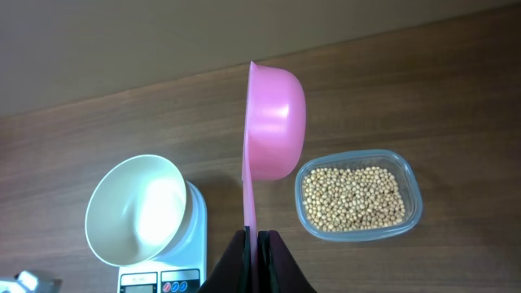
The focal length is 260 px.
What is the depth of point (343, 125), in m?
0.484
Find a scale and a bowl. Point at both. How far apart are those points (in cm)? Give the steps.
Scale: pixel (172, 273), depth ≈ 41.7 cm
Bowl: pixel (355, 159), depth ≈ 38.5 cm
Gap across the image ≈ 33.2 cm
Depth gap = 41.7 − 38.5 = 3.2 cm
Distance = √(gap across the image² + depth gap²) = √(33.2² + 3.2²) = 33.4 cm
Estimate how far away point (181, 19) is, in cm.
49.8
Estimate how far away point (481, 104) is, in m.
0.444
